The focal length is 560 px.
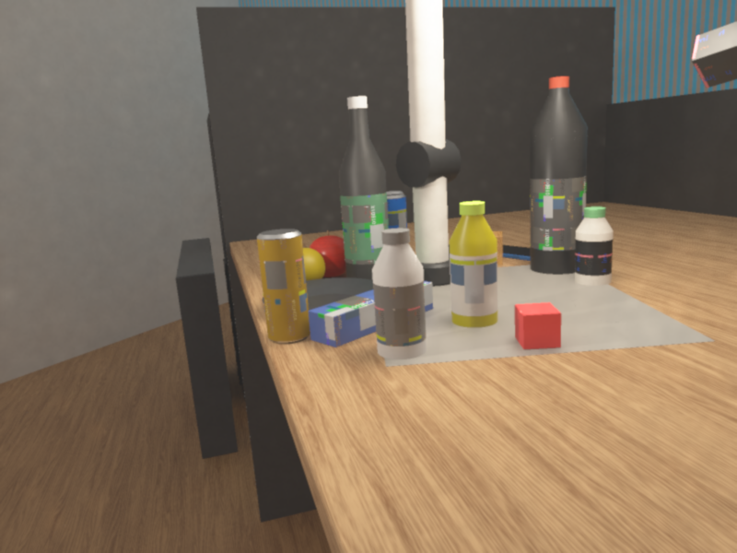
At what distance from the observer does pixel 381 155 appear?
1.55m

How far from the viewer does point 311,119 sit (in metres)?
1.48

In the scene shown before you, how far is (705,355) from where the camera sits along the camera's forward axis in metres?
0.57

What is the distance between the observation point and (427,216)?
2.927 ft

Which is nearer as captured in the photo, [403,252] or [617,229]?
[403,252]

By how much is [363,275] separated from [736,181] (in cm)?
100.2

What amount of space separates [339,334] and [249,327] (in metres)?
0.94

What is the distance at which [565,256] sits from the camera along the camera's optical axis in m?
0.92

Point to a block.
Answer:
(538, 325)

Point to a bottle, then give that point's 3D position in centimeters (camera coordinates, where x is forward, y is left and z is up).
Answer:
[399, 298], at (59.3, -3.3, -2.3)

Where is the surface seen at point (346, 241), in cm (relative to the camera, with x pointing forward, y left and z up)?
(91.9, 3.5, 5.6)

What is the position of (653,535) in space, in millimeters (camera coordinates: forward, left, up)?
(324, -164, -149)

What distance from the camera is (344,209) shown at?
2.977 ft

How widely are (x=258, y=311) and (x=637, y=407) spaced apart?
52.8 centimetres

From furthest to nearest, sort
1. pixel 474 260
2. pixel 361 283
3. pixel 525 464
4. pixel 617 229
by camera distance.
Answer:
pixel 617 229, pixel 361 283, pixel 474 260, pixel 525 464

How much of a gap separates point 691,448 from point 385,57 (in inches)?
51.80

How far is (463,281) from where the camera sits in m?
0.69

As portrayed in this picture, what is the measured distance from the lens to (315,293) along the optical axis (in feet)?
2.90

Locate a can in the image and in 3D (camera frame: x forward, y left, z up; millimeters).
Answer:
[284, 286], at (660, 99, -11)

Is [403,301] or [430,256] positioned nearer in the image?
[403,301]
